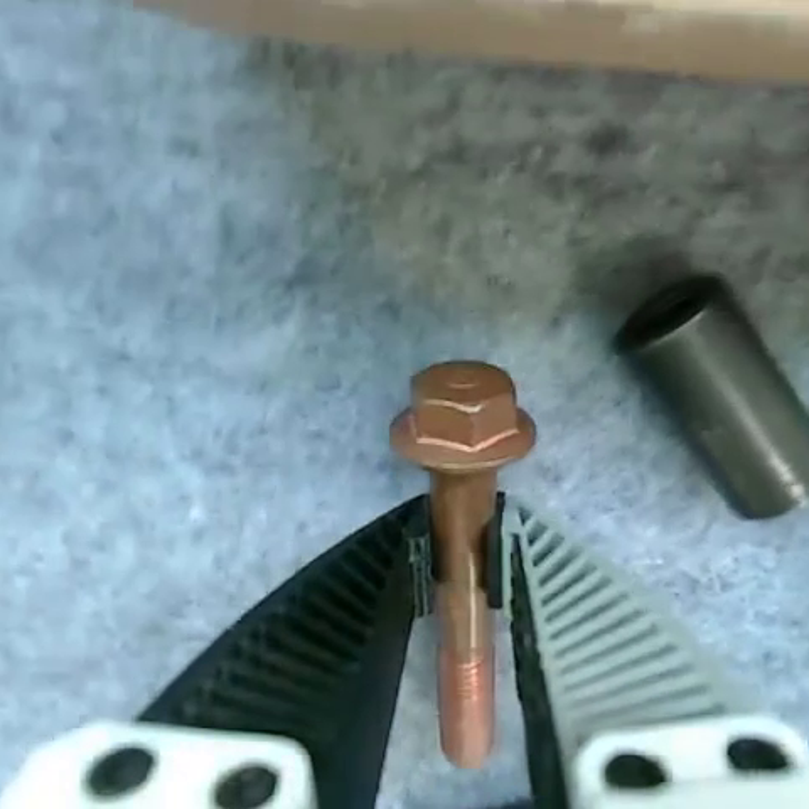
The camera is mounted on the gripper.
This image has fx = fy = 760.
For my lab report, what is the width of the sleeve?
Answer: 1.6 centimeters
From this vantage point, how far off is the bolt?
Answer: 11.0 centimeters
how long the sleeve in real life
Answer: 3.6 centimeters
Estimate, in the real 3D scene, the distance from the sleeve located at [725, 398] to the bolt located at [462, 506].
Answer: 4.0 centimeters
